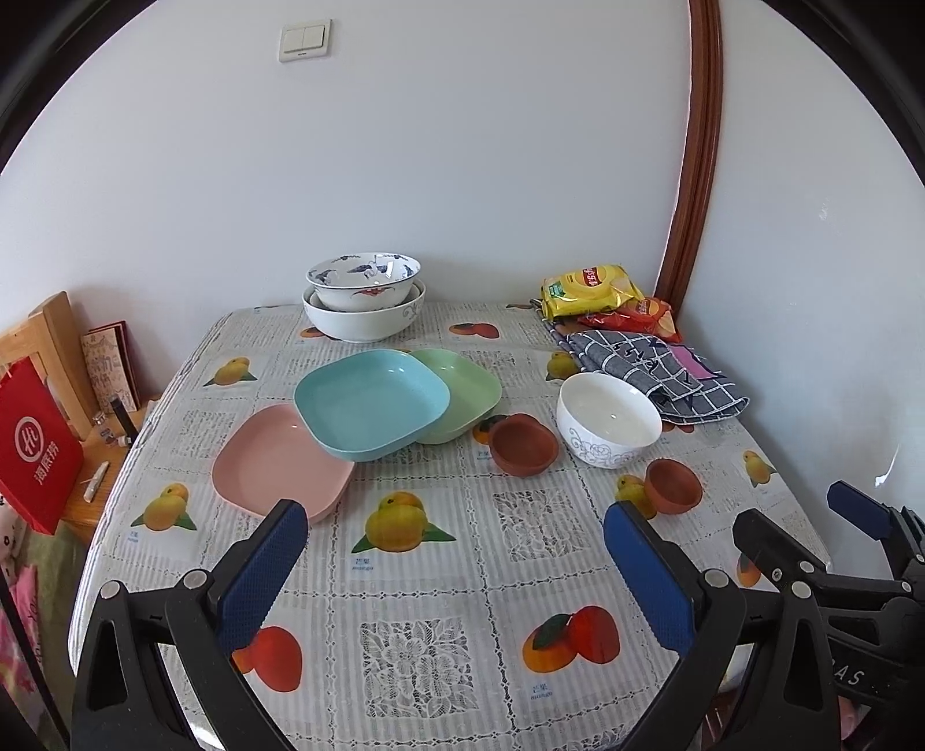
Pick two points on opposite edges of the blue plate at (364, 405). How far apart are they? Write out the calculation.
Physical size ≈ 14.0 cm
Opposite edges: (310, 432), (433, 372)
Size in the image = sqrt((433 - 310)^2 + (432 - 372)^2) = 137 px
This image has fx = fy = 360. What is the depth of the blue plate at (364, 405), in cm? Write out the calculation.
Depth = focal length * physical size / size in the image = 360 * 14.0 / 137 = 36.8 cm
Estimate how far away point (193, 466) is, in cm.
30.9
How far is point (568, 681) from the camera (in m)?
0.193
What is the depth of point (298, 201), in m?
0.515
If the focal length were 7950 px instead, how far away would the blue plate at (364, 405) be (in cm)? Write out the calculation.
Depth = focal length * physical size / size in the image = 7950 * 14.0 / 137 = 812.4 cm
